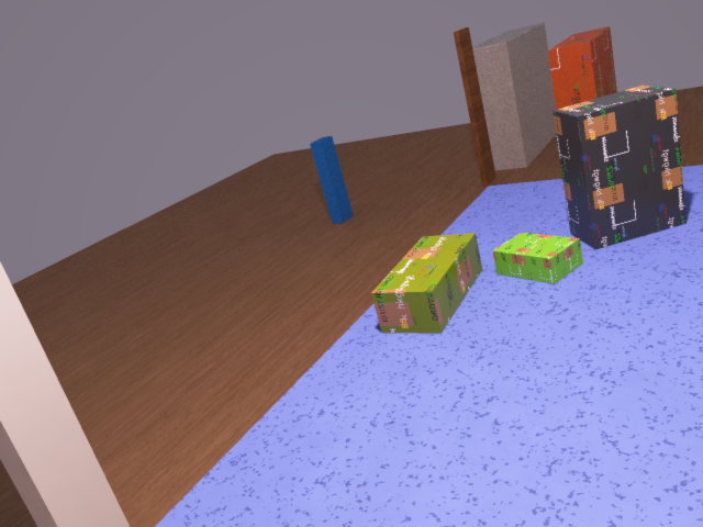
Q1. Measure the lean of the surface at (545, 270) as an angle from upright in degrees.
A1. 0°

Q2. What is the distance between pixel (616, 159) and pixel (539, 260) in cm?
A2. 21.7 cm

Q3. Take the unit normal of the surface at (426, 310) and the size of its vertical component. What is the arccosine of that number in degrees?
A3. 90°

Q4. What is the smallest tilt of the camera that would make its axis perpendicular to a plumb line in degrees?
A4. 20°

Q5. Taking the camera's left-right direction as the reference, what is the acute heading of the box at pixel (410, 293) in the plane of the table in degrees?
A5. 63°

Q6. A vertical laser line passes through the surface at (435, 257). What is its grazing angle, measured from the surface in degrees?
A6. 90°

